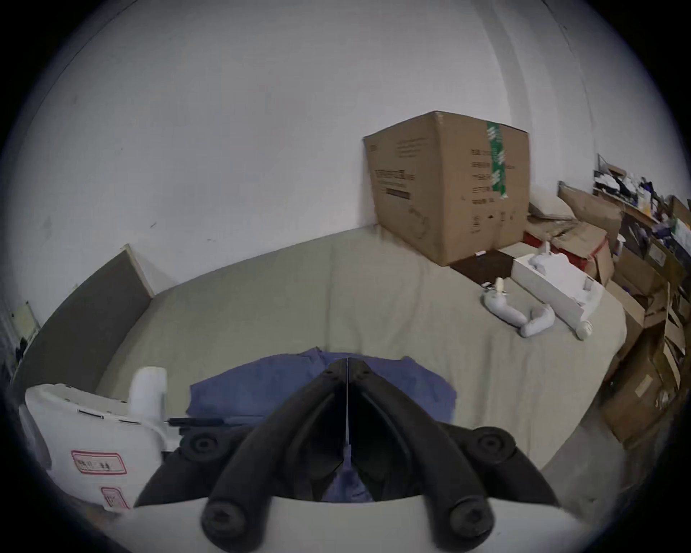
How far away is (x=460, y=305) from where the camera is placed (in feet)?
1.53

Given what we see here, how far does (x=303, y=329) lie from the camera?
49.8cm

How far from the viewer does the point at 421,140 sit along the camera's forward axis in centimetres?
51.5

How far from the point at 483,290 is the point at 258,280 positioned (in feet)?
2.62

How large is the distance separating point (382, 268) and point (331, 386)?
0.63m

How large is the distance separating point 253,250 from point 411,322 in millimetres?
910

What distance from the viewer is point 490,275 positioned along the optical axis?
54.4cm

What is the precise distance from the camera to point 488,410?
237 mm

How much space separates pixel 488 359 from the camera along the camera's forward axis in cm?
32.2

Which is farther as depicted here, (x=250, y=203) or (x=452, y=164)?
(x=250, y=203)

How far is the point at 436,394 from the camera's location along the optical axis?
0.28m

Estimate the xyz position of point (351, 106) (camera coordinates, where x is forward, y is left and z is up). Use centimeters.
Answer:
(82.0, -3.3, 88.2)

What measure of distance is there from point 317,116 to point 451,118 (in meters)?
0.69

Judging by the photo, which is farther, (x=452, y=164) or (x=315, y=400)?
(x=452, y=164)

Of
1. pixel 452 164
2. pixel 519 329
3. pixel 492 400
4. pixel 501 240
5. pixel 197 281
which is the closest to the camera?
pixel 492 400

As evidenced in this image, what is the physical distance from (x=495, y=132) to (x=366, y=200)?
0.75m

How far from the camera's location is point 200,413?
11.43 inches

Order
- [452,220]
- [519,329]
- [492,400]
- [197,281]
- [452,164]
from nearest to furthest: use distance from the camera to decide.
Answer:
1. [492,400]
2. [519,329]
3. [452,164]
4. [452,220]
5. [197,281]

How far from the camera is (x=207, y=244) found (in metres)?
0.94

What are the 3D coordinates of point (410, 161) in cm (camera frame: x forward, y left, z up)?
(62.1, -22.9, 40.2)

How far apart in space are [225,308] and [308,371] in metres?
0.46

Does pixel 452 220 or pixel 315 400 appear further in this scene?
pixel 452 220

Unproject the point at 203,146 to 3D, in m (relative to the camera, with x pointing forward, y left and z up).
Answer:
(0.716, 0.702, 0.644)
